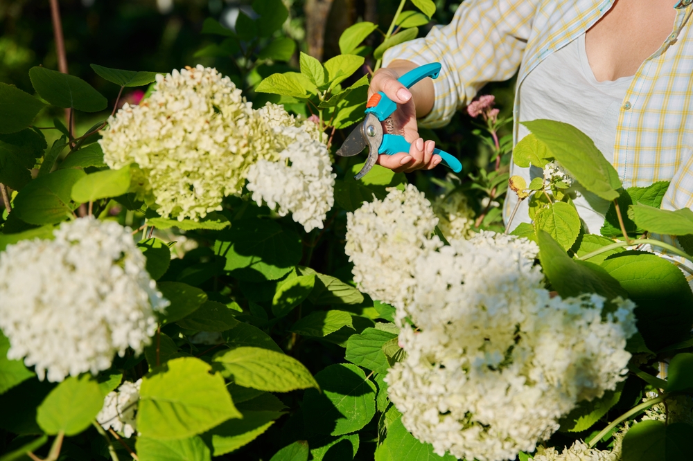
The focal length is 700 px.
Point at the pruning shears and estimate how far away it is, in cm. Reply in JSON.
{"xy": [389, 138], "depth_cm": 103.4}
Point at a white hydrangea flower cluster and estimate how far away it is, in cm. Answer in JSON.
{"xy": [197, 140], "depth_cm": 77.9}
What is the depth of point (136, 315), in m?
0.651
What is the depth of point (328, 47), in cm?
158.6
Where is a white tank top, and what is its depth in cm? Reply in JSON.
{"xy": [576, 109], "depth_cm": 117.4}
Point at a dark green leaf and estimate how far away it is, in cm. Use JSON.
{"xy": [265, 369], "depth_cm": 74.6}
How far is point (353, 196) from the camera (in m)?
1.087
